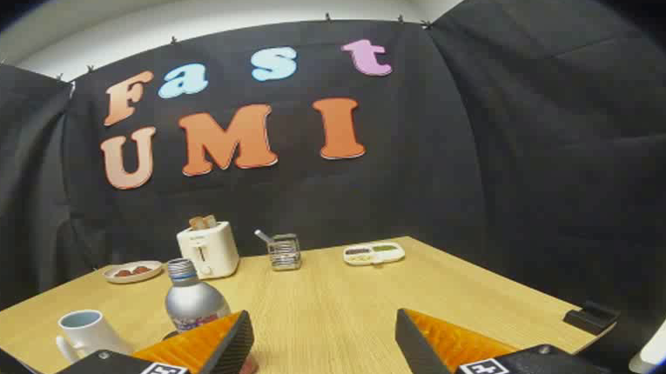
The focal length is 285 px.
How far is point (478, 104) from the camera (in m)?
0.866
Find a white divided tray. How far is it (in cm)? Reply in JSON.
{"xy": [373, 252], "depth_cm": 72.8}
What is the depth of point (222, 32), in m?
0.926
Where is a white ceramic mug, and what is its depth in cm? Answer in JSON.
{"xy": [87, 333], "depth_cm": 24.1}
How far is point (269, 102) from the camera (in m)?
0.966
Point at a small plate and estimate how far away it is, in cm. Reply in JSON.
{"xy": [134, 271], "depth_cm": 76.2}
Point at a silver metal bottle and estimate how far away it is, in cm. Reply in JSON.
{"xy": [194, 299], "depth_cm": 23.1}
